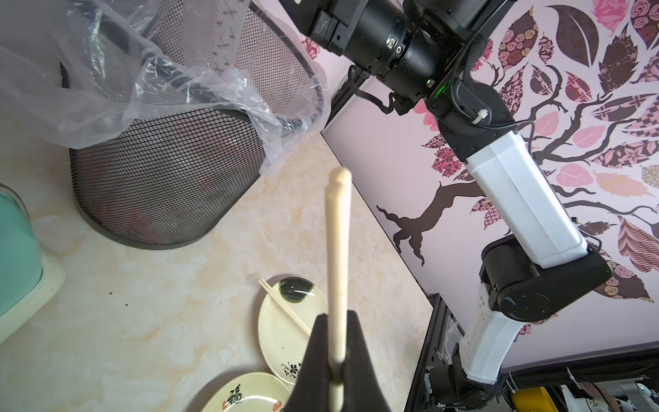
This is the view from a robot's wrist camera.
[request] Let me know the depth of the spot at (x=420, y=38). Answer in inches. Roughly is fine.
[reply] 9 in
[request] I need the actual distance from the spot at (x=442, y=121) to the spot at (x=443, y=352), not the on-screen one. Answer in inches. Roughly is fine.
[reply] 26 in
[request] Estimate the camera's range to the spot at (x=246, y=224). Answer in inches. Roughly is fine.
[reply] 17 in
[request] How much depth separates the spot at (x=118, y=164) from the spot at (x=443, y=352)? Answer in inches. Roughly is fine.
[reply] 18 in
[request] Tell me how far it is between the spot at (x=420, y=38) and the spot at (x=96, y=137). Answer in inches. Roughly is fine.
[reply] 11 in
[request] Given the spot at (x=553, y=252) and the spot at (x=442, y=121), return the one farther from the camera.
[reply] the spot at (x=553, y=252)
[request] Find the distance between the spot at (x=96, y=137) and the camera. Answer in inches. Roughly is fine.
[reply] 6 in
